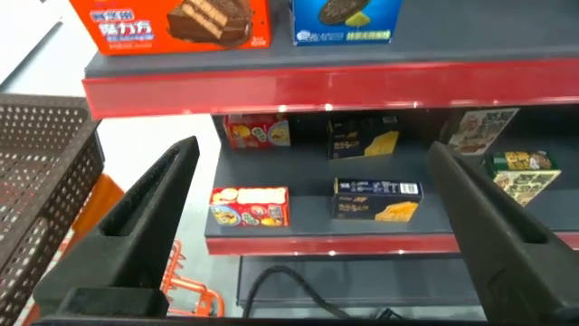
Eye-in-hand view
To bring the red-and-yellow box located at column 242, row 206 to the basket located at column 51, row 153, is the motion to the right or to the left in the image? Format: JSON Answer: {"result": "left"}
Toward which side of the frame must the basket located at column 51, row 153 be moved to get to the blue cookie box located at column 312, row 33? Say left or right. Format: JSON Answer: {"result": "right"}
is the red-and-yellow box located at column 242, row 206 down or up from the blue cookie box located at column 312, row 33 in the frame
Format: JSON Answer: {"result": "down"}
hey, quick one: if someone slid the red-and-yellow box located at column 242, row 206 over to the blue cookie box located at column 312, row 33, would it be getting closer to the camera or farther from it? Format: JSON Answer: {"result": "closer"}
